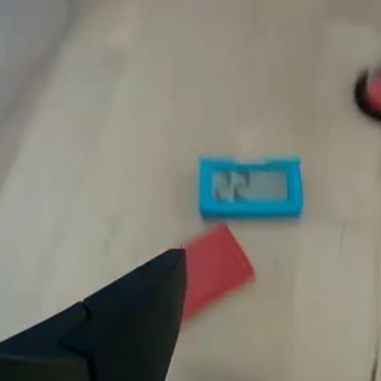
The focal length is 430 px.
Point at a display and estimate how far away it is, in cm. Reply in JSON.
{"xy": [248, 187], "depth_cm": 26.3}
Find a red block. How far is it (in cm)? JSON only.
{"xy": [216, 267], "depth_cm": 23.8}
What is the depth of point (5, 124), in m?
0.286
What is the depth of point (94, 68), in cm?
30.7
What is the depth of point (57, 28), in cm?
32.0
